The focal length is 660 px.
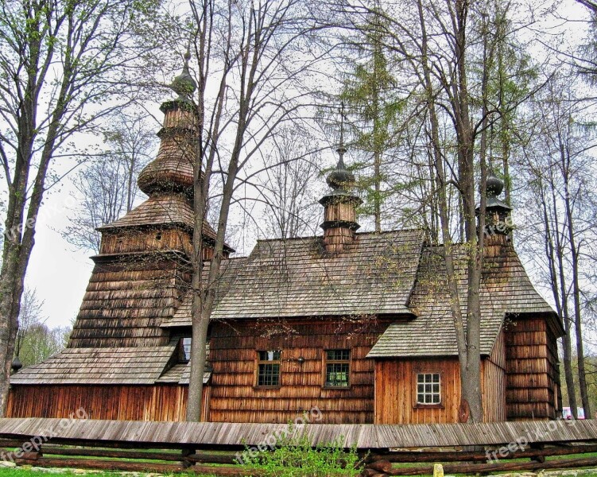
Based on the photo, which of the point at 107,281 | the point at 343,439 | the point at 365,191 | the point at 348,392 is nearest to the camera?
the point at 343,439

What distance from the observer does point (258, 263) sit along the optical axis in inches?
856

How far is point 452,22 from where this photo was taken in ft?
45.8

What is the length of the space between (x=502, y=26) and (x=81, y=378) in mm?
15075

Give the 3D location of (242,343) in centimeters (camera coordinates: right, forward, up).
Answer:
(-168, 1947, -311)

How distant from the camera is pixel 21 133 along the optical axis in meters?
13.5

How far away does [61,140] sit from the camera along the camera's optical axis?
45.6ft

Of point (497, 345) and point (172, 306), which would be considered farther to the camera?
point (172, 306)

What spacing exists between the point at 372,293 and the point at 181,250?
6.41 m

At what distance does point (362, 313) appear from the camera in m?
17.6

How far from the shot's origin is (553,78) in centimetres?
1312

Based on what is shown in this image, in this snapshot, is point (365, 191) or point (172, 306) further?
point (172, 306)

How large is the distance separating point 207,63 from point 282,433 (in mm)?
9575

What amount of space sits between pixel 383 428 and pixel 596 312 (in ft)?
43.5

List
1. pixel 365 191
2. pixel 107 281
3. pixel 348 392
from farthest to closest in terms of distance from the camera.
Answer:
pixel 107 281 → pixel 348 392 → pixel 365 191

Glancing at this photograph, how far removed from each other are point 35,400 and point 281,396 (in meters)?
7.70

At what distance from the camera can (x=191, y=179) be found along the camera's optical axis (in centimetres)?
2305

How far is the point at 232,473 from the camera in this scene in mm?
10219

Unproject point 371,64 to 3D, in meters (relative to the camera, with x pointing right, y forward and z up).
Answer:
(1.62, 14.53, 3.85)

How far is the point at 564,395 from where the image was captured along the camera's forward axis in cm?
5116

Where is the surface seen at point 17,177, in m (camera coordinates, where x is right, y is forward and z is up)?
(-5.79, 13.52, 1.25)

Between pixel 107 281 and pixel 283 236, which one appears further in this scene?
pixel 107 281

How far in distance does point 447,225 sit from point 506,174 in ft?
31.9
